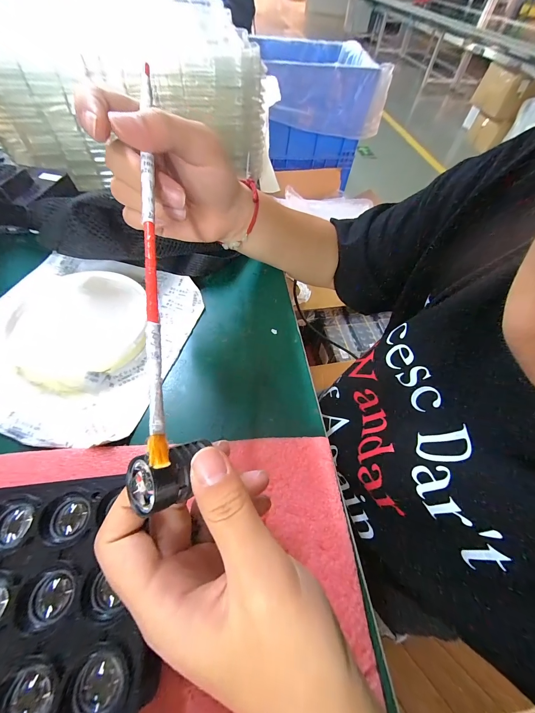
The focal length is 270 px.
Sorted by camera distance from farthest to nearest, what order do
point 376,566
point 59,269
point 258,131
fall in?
point 258,131 > point 59,269 > point 376,566

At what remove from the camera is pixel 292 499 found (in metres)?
0.186

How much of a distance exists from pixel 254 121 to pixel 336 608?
509 mm

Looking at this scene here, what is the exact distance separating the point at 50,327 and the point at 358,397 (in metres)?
0.318

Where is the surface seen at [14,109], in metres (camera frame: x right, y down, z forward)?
(-0.283, -0.277, 0.299)

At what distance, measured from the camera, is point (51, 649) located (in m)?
0.115

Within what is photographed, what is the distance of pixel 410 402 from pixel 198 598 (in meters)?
0.231

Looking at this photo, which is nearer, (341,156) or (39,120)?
(39,120)

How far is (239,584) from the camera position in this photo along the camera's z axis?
0.315 ft

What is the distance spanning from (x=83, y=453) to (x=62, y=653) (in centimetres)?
10.7

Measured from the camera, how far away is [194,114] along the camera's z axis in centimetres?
34.1

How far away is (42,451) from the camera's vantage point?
191 mm

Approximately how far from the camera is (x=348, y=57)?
41.19 inches

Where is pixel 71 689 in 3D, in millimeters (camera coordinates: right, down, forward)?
(-79, 135, 108)

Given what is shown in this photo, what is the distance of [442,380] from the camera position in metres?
0.233

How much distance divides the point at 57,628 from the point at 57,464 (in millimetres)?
97

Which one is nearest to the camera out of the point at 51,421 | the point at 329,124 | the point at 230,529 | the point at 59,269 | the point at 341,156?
the point at 230,529

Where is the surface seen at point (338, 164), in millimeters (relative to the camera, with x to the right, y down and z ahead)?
(311, -842, 1174)

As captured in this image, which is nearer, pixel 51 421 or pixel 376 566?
pixel 51 421

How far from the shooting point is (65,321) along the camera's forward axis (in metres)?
0.255

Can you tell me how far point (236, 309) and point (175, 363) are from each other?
0.090 metres

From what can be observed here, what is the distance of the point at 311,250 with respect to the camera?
1.021ft

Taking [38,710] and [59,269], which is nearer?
[38,710]
